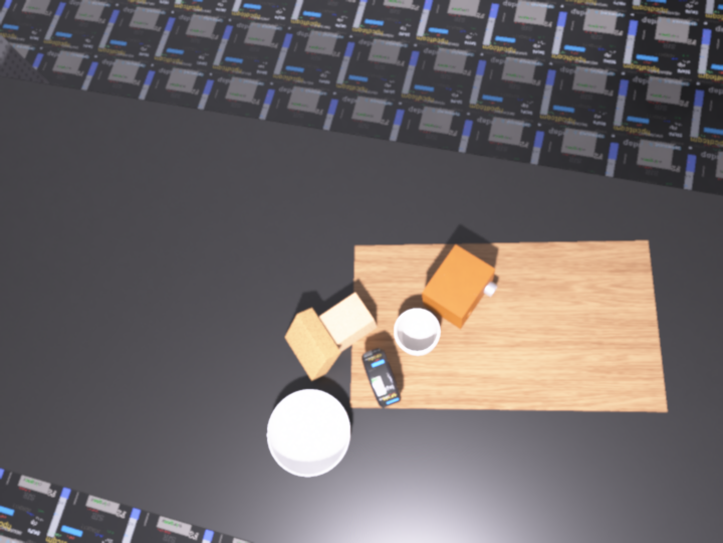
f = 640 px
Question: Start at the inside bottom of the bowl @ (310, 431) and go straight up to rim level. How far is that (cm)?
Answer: 5.1 centimetres

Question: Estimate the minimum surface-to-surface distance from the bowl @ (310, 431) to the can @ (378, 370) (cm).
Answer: 4.9 centimetres

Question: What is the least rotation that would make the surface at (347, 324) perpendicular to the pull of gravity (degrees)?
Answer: 0 deg

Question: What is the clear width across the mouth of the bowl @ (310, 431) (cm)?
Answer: 11.9 centimetres

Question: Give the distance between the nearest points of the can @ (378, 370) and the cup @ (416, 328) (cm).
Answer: 2.3 centimetres

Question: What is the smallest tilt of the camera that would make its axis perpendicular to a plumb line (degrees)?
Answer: 71 deg

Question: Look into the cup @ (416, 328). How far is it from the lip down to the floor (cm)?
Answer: 4.7 centimetres

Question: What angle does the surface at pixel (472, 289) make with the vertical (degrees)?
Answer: 89 deg

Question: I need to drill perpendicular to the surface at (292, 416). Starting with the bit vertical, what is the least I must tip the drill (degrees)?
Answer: 45 deg

